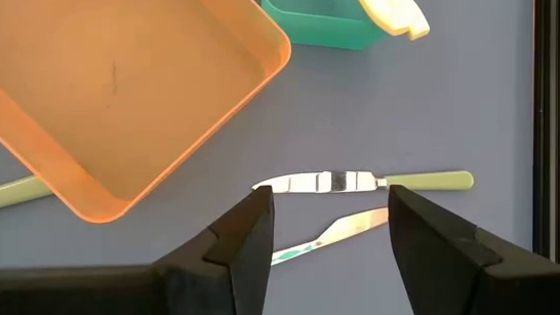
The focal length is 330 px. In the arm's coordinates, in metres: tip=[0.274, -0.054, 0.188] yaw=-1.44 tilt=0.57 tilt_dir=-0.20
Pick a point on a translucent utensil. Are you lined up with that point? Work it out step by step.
Translucent utensil: at (329, 238)
Where the gripper would land: (262, 209)
Gap right in the image ≈ 0.063 m
Gap up in the image ≈ -0.026 m
Image right, in the arm's axes = (cos(yaw), sin(yaw)) = (cos(-1.44), sin(-1.44)) = (0.130, -0.991)
Image up, in the arm's axes = (-sin(yaw), cos(yaw)) = (0.991, 0.130)
Move = gap right * image right + gap up * image up = 0.063 * (0.130, -0.991) + (-0.026) * (0.991, 0.130) = (-0.018, -0.066) m
New position = tip + move = (0.274, -0.054) + (-0.018, -0.066) = (0.256, -0.120) m
Distance to move = sqrt((-0.018)^2 + (-0.066)^2) = 0.068 m
Lined up (within 0.02 m)? 0.068 >= 0.02, so no
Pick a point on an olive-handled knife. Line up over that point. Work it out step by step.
Olive-handled knife: at (365, 182)
Where the gripper would land: (262, 209)
Gap right in the image ≈ 0.099 m
Gap up in the image ≈ 0.026 m
Image right, in the arm's axes = (cos(yaw), sin(yaw)) = (cos(-1.44), sin(-1.44)) = (0.130, -0.991)
Image up, in the arm's axes = (-sin(yaw), cos(yaw)) = (0.991, 0.130)
Move = gap right * image right + gap up * image up = 0.099 * (0.130, -0.991) + 0.026 * (0.991, 0.130) = (0.039, -0.095) m
New position = tip + move = (0.274, -0.054) + (0.039, -0.095) = (0.313, -0.149) m
Distance to move = sqrt(0.039^2 + (-0.095)^2) = 0.103 m
Already lined up (within 0.02 m)? 0.103 >= 0.02, so no
